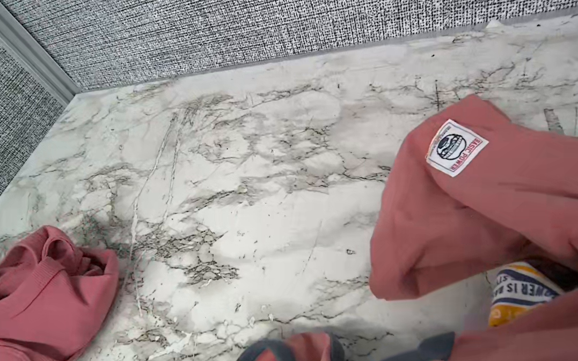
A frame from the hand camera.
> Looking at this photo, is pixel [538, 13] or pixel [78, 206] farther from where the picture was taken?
I think pixel [78, 206].
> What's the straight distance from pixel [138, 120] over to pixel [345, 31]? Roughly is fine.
I get 359 millimeters.
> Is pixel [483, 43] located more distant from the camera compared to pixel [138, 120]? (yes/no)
no
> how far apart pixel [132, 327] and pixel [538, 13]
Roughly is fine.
Close to 540 millimeters.
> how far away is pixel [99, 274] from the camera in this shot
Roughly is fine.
Somewhere near 370 millimeters.
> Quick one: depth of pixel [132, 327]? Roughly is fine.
Pixel [132, 327] sits about 365 millimeters away.
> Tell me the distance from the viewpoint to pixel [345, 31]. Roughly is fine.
Roughly 512 millimeters from the viewpoint.
